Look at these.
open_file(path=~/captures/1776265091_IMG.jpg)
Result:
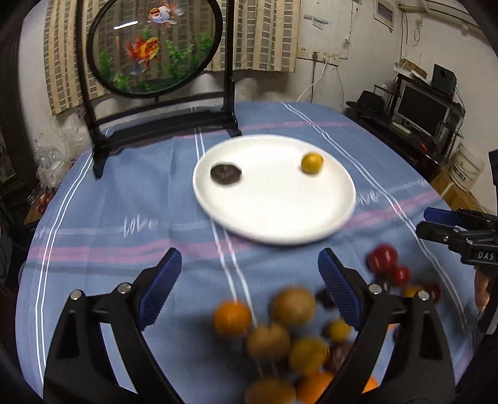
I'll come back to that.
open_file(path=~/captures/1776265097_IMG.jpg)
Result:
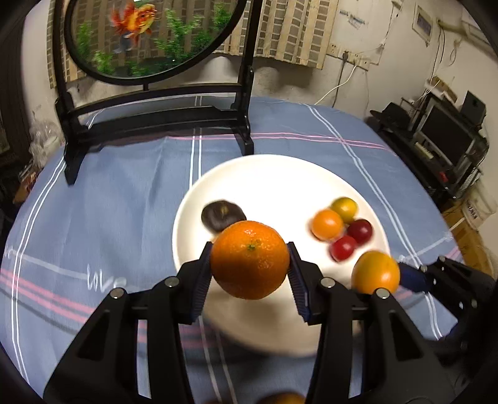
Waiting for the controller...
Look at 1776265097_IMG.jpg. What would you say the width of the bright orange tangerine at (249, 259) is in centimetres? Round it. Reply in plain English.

To fit around the bright orange tangerine at (249, 259), the fingers should spread 4 cm.

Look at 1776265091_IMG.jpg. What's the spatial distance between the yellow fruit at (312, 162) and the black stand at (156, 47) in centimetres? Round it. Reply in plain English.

The black stand at (156, 47) lies at a distance from the yellow fruit at (312, 162) of about 40 cm.

